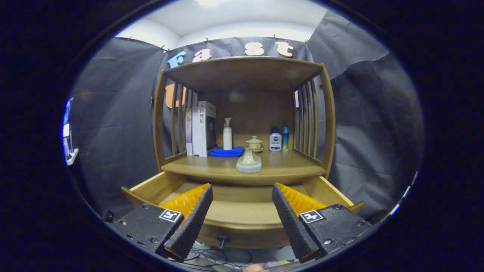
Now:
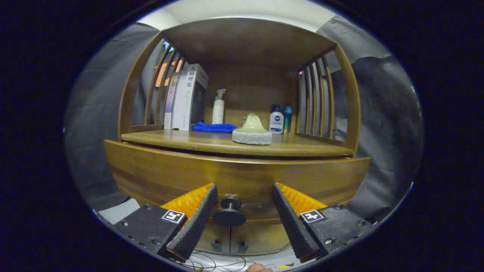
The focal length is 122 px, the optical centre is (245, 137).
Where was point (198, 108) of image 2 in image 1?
[211, 136]
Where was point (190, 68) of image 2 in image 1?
[199, 106]
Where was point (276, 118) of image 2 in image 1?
[275, 138]
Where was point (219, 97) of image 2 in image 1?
[227, 125]
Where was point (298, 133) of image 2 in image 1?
[294, 149]
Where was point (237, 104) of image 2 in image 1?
[243, 125]
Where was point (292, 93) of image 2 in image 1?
[289, 113]
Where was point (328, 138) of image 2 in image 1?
[312, 157]
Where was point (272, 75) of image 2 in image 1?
[270, 99]
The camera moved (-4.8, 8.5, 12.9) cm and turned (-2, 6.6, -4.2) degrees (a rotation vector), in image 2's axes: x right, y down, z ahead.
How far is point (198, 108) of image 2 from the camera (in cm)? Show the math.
In image 1: (211, 136)
Lens distortion: too large to triangulate
Depth by eye ≈ 42.6 cm
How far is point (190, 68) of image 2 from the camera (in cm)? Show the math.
In image 1: (199, 106)
Lens distortion: too large to triangulate
Depth by eye ≈ 32.3 cm
